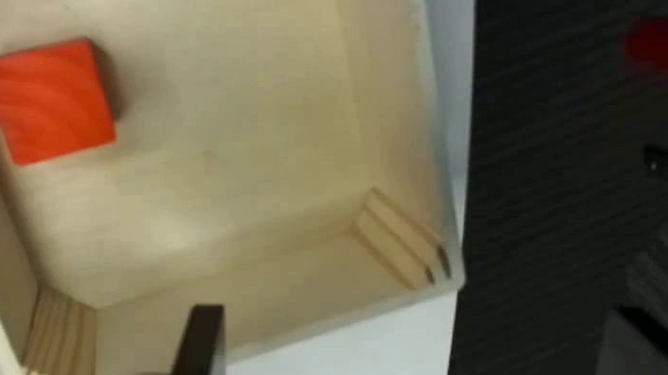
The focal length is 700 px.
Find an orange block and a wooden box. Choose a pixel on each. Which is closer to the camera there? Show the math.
Orange block: pixel (40, 79), depth: about 19.6 cm
Wooden box: pixel (257, 204), depth: about 25.1 cm
Compare the depths: 19.6 < 25.1
Answer: orange block
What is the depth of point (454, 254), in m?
0.207
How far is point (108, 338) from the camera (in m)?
0.232
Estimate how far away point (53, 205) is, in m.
0.235
